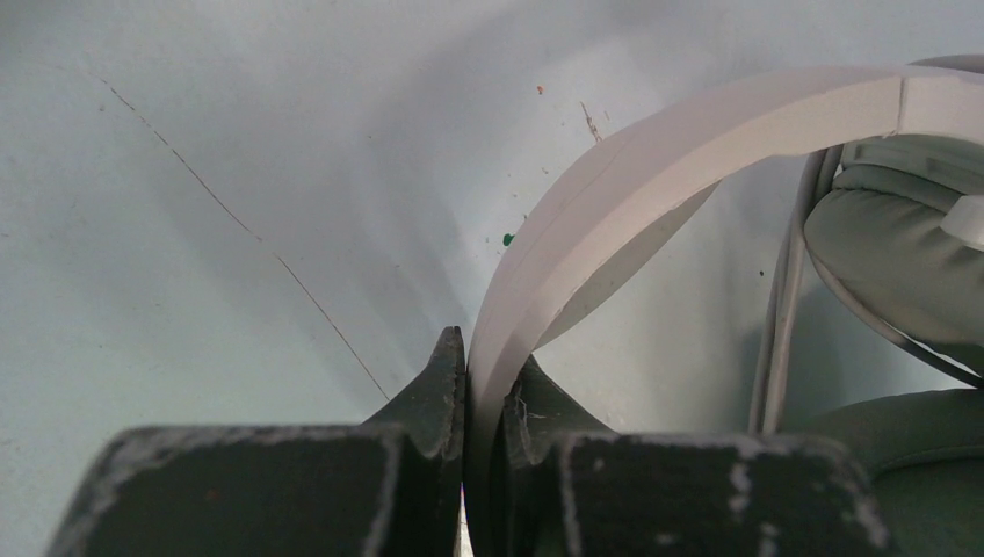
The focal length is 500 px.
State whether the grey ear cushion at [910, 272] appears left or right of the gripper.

Right.

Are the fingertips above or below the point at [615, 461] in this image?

Above.

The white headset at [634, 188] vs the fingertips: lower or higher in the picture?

Higher.

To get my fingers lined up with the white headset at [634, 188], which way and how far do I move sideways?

Right by 25 millimetres.

